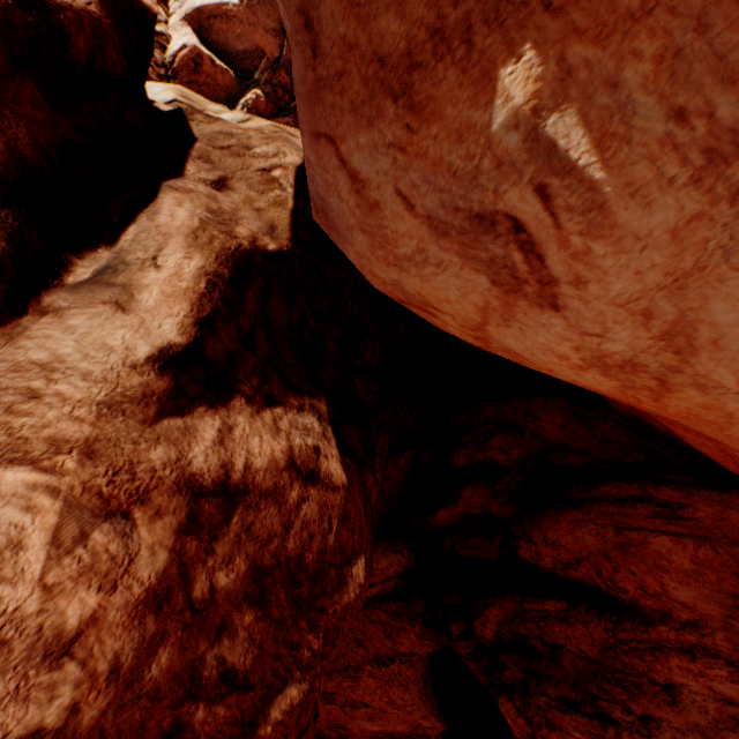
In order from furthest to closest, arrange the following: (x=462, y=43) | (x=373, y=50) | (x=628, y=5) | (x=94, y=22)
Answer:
1. (x=94, y=22)
2. (x=373, y=50)
3. (x=462, y=43)
4. (x=628, y=5)

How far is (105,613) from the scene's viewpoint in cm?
343

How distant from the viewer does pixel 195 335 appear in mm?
4996

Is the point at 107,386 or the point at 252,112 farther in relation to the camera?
the point at 252,112

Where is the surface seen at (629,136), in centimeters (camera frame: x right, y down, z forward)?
(186, -166, 264)

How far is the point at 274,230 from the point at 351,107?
315 centimetres

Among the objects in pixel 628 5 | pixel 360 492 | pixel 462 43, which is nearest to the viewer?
pixel 628 5

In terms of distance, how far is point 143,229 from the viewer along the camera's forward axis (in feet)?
17.8

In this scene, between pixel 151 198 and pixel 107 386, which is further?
pixel 151 198

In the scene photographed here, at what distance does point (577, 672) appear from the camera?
6816 mm

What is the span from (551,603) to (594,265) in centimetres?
716

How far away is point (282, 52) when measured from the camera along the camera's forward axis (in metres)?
20.3

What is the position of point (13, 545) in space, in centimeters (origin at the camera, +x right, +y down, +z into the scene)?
(-312, 154, 324)

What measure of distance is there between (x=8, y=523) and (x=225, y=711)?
3.26 meters

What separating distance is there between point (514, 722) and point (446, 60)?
11.1 metres

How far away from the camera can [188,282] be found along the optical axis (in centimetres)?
515

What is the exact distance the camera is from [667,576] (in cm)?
634

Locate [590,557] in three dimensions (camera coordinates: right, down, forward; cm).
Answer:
(415, 352, 693)

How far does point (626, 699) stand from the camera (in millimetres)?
6254

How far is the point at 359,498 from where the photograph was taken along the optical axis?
758cm

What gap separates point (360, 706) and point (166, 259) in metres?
13.2

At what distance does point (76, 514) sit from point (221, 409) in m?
2.06

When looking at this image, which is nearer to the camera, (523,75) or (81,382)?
(523,75)
